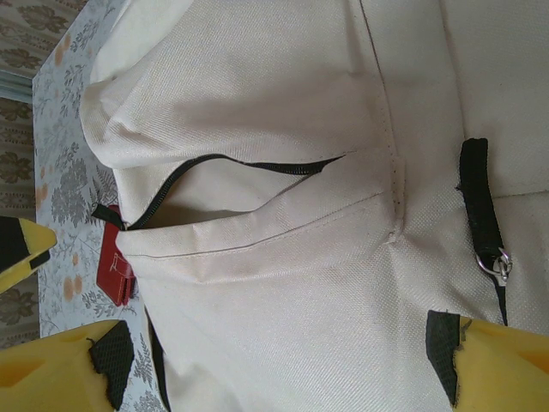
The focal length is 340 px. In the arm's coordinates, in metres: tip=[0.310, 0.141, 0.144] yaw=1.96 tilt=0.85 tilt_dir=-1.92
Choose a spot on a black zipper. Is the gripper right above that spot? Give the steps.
Black zipper: pixel (300, 169)
Where the gripper would land: (383, 297)
Error right in the picture ≈ -0.029 m
Error up in the picture ≈ 0.057 m
Picture right, in the arm's axes = (cos(yaw), sin(yaw)) = (cos(1.96), sin(1.96)) = (-0.379, 0.925)
Picture up, in the arm's axes = (-sin(yaw), cos(yaw)) = (-0.925, -0.379)
Move = error right · picture right + error up · picture up = -0.029 · (-0.379, 0.925) + 0.057 · (-0.925, -0.379) = (-0.042, -0.048) m
New position = tip + move = (0.310, 0.141) + (-0.042, -0.048) = (0.268, 0.093) m
Distance to move = √((-0.042)² + (-0.048)²) = 0.064 m
Lined up (within 0.02 m)? 0.064 ≥ 0.02, so no
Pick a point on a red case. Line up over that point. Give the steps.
Red case: pixel (115, 274)
Where the gripper would land: (383, 297)
Error right in the picture ≈ -0.342 m
Error up in the picture ≈ -0.012 m (measured in the arm's xy plane; from this camera angle, the point appears above the landing spot)
Picture right, in the arm's axes = (cos(yaw), sin(yaw)) = (cos(1.96), sin(1.96)) = (-0.379, 0.925)
Picture up, in the arm's axes = (-sin(yaw), cos(yaw)) = (-0.925, -0.379)
Move = error right · picture right + error up · picture up = -0.342 · (-0.379, 0.925) + (-0.012) · (-0.925, -0.379) = (0.141, -0.312) m
New position = tip + move = (0.310, 0.141) + (0.141, -0.312) = (0.451, -0.171) m
Distance to move = √(0.141² + (-0.312)²) = 0.342 m
Lined up before the move (within 0.02 m)? 0.342 ≥ 0.02, so no
